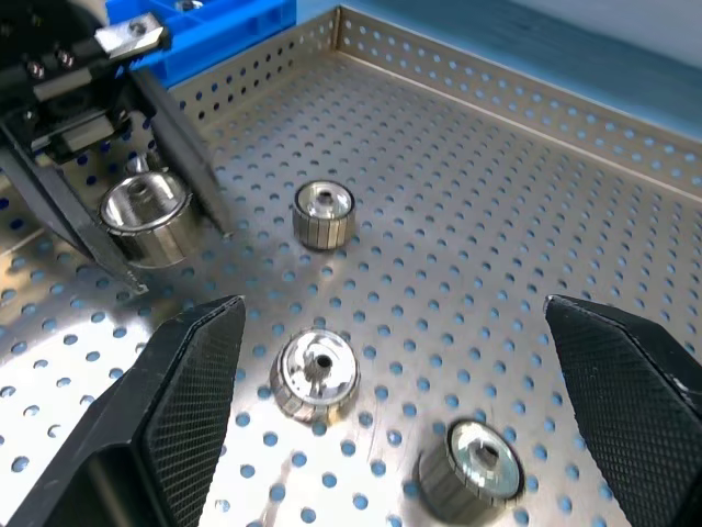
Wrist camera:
quick check: the spot at pixel x=368, y=231 or the spot at pixel x=497, y=397 closer to cam? Tell me briefly. -> Should be the spot at pixel x=497, y=397.
Are the camera and the spot at pixel x=180, y=324 less than 100 mm apart? -> Yes
What's the z-distance of the spot at pixel x=354, y=322 from the camera? Measure in mm. Roughly is fine. Tell me briefly. -> Maybe 232 mm.
Tell me which of the spot at pixel x=29, y=108 and the spot at pixel x=606, y=227 is more distant from the lens. Answer in a sentence. -> The spot at pixel x=606, y=227 is deeper.
I'm wondering how far the spot at pixel x=606, y=227 is from the spot at pixel x=354, y=322. Measure in mm. Roughly is fine. Tell me briefly. -> Best guess: 204 mm.
From where this photo was taken, how far away is the spot at pixel x=269, y=335? Measure in mm. Roughly is fine. Tell me briefly. -> 220 mm or so.
